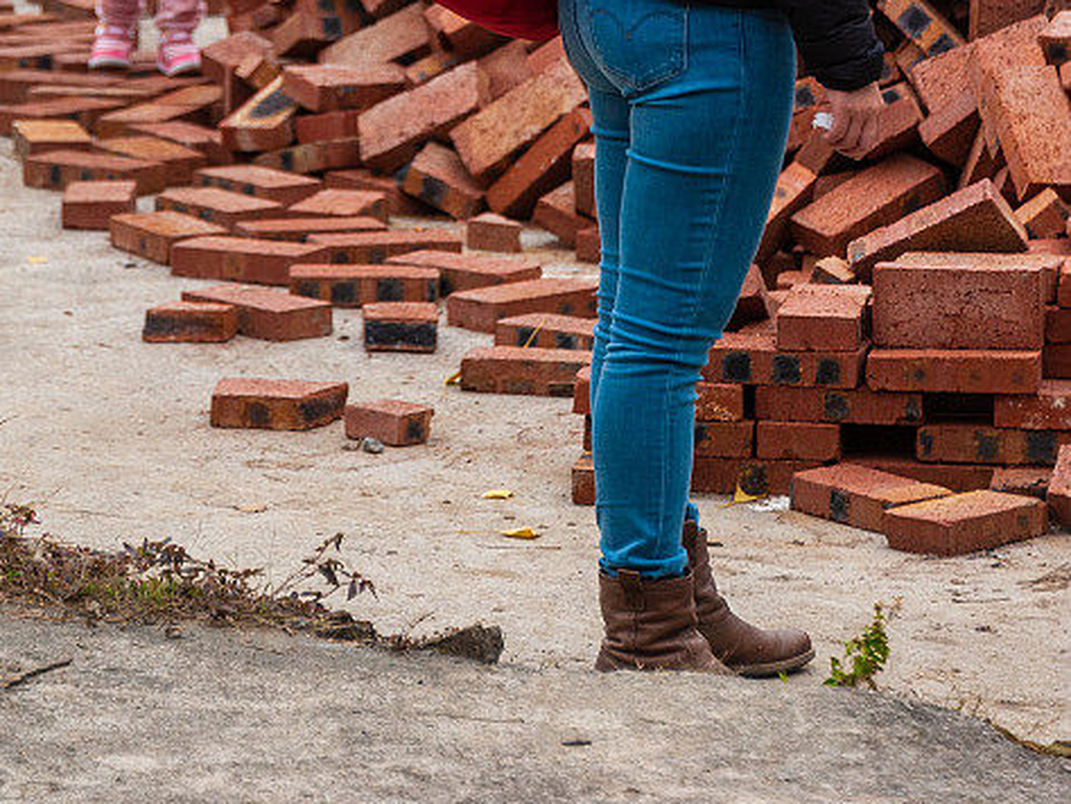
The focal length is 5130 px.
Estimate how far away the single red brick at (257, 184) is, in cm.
1310.9
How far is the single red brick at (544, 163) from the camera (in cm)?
1283.6
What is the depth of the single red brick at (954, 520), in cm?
882.0
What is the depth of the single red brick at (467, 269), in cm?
1177.3
